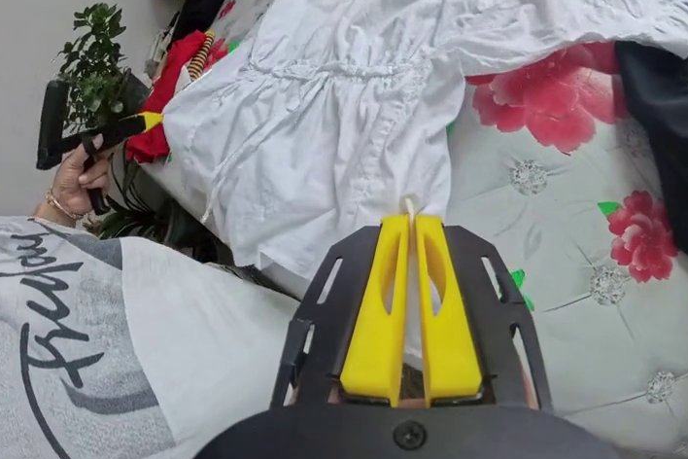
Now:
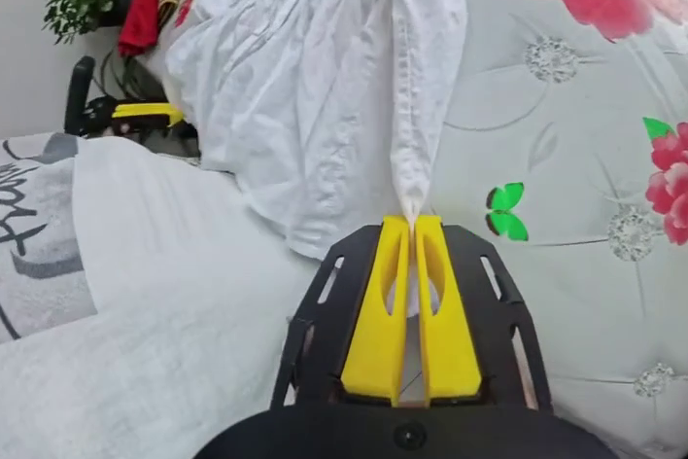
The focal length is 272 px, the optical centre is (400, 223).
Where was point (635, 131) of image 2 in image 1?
[594, 214]
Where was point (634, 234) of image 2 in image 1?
[609, 285]
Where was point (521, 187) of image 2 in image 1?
[522, 273]
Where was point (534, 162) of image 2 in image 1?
[528, 254]
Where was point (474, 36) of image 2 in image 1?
[471, 168]
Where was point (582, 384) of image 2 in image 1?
[603, 410]
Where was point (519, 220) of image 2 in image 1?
[525, 296]
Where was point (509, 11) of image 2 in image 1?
[493, 145]
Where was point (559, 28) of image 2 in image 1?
[530, 152]
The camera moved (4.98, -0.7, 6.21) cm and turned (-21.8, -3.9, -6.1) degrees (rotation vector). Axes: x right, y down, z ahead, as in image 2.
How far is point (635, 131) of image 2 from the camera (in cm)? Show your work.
Same point in image 1: (594, 214)
Lens distortion: too large to triangulate
Depth ≈ 13.9 cm
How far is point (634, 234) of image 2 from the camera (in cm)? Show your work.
Same point in image 1: (609, 285)
Lens distortion: too large to triangulate
Depth ≈ 14.9 cm
